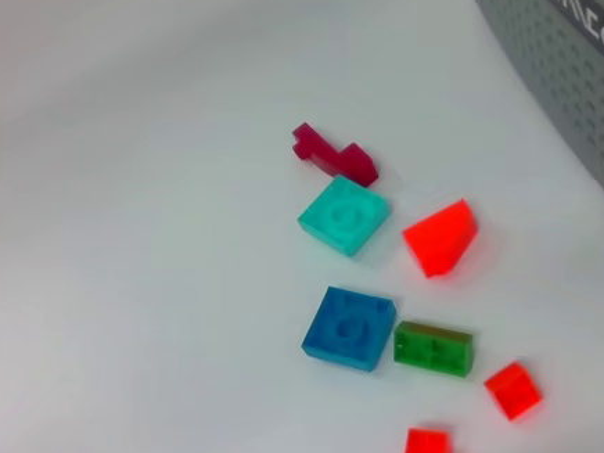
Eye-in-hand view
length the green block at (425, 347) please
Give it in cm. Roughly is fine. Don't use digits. three centimetres
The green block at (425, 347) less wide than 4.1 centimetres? yes
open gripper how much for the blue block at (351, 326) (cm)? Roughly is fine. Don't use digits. three centimetres
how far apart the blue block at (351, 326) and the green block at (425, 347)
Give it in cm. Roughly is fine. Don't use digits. three centimetres
